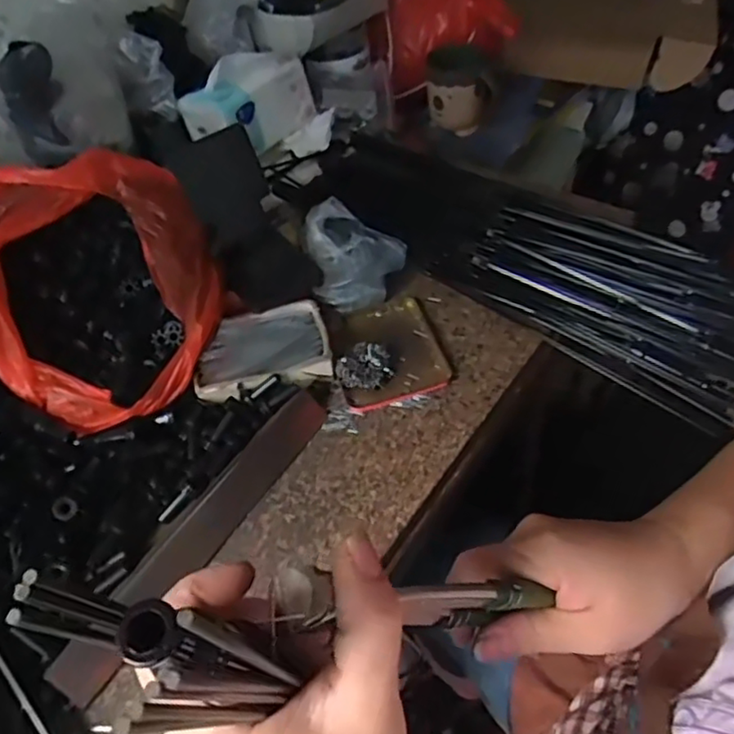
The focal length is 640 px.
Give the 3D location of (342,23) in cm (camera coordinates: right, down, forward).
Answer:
(-3.4, -46.5, 87.1)

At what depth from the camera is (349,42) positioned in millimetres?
894

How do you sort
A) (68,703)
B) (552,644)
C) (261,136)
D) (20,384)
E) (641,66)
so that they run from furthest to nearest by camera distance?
1. (641,66)
2. (261,136)
3. (20,384)
4. (68,703)
5. (552,644)

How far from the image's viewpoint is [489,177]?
796 mm

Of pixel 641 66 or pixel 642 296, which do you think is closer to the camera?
pixel 642 296

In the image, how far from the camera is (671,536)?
30.6 centimetres

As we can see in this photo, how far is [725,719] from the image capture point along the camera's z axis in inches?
9.98

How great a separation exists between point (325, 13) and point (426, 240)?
0.366 metres

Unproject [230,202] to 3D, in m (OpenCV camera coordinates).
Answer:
(-0.133, -0.161, 0.630)

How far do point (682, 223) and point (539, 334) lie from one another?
0.964m

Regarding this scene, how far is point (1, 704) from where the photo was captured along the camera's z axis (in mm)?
428

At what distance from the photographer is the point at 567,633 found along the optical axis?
0.283 m

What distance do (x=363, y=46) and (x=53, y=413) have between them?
0.660m

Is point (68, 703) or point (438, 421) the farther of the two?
point (438, 421)

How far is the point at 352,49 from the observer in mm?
899

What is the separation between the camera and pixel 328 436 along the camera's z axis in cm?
57.5

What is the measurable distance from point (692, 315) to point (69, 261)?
586 millimetres

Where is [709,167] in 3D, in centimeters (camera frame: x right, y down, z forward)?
(68.0, -39.7, 128.1)

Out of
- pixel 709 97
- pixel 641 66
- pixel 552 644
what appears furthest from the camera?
pixel 709 97

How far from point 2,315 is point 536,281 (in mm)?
493

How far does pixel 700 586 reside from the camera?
29.6 centimetres

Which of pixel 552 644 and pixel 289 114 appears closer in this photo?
pixel 552 644

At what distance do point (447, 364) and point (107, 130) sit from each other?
47.9cm
